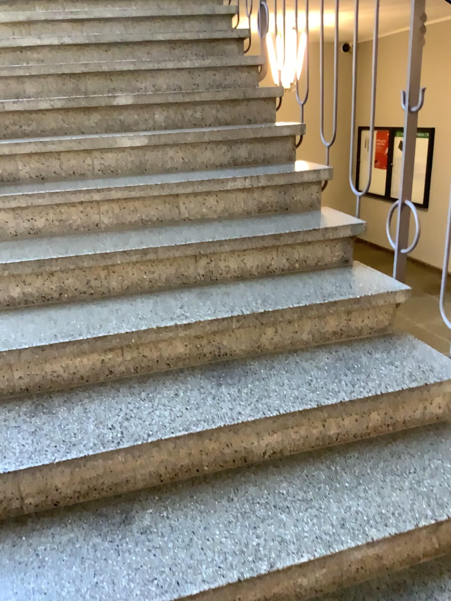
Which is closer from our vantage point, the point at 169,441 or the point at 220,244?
the point at 169,441

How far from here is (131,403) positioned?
1.39 m

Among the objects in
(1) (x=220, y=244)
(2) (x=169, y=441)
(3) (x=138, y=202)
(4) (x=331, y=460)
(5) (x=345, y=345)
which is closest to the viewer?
(2) (x=169, y=441)

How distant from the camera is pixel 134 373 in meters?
1.53

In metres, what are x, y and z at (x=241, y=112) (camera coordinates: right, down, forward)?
(0.09, -0.89, 2.47)

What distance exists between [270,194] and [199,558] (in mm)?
1393

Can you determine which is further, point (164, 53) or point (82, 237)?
point (164, 53)

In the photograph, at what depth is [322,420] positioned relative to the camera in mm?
1381

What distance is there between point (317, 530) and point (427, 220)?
3.43 ft

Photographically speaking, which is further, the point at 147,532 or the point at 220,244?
the point at 220,244

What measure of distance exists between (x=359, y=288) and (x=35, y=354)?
1.03 meters

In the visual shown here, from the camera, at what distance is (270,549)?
43.3 inches

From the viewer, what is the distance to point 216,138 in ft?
7.38

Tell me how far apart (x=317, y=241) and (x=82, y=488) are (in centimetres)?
113

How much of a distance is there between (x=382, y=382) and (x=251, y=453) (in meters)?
0.42

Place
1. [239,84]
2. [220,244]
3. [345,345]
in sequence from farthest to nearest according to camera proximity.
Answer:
[239,84] → [220,244] → [345,345]

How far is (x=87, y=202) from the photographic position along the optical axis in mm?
1900

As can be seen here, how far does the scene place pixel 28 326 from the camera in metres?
1.51

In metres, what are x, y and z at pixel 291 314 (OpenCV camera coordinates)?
(0.21, 0.07, 1.60)

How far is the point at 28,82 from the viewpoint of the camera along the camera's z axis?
2516 millimetres

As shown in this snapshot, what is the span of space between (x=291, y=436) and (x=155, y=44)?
2.23m

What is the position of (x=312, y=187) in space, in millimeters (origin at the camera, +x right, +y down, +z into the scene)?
(369, -446, 2115)

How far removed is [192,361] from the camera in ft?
5.13
